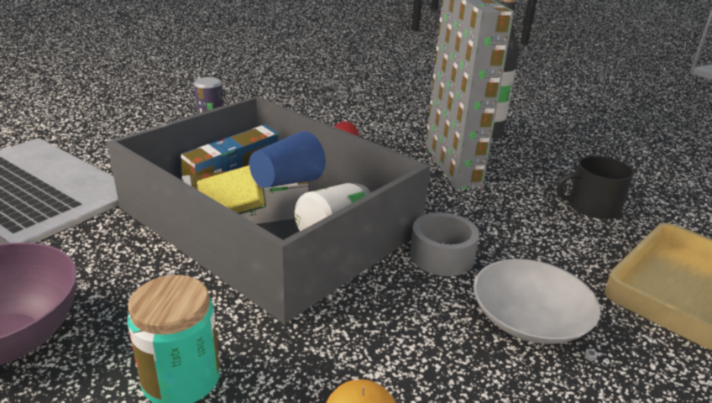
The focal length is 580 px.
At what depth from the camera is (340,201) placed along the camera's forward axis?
2.626 ft

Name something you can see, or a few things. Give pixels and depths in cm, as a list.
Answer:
- box (467, 87): 97.3 cm
- jar (174, 339): 56.5 cm
- cup (288, 161): 81.4 cm
- sponge (234, 191): 83.5 cm

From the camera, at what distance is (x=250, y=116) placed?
1086mm

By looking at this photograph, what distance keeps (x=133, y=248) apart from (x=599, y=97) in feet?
4.03

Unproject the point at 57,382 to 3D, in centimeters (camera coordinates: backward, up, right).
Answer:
(-63.8, -20.0, -33.0)

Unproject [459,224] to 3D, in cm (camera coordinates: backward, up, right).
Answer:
(-88.0, -3.5, 15.8)

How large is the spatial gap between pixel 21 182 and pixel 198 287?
569 millimetres

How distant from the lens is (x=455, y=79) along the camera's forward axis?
3.361 ft

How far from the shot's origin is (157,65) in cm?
159.8

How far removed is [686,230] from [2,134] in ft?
4.20

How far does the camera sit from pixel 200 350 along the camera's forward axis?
0.59 m

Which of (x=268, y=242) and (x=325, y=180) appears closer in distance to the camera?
(x=268, y=242)

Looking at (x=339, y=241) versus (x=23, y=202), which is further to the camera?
(x=23, y=202)

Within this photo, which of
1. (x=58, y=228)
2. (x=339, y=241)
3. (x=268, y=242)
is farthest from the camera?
(x=58, y=228)

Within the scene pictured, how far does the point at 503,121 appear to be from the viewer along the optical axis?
125.3 centimetres

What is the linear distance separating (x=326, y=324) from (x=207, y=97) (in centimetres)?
56.1

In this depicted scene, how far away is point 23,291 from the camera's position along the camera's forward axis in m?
0.74

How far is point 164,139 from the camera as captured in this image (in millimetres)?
962
